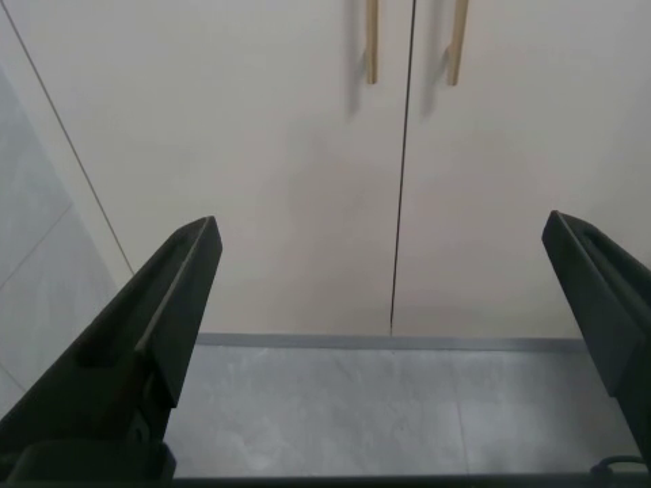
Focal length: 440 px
I want to know how far the point at (75, 194) is from the camera. Give it in centimetres.
=> 61.1 cm, roughly.
The point at (469, 312) to the point at (101, 86), how far, in centimetres?
=> About 60.5 cm, straight-line.
If I'm looking through this camera, how far away is the point at (625, 107), in centimetres?
=> Close to 45.8 cm.
closer one? the point at (101, 86) / the point at (555, 358)
=> The nearer one is the point at (101, 86).
What distance separates the point at (469, 312) from the camera, in centimetres?
=> Roughly 71.8 cm from the viewpoint.
Figure out whether the point at (183, 107) or the point at (288, 205) is nearer the camera.
=> The point at (183, 107) is nearer.
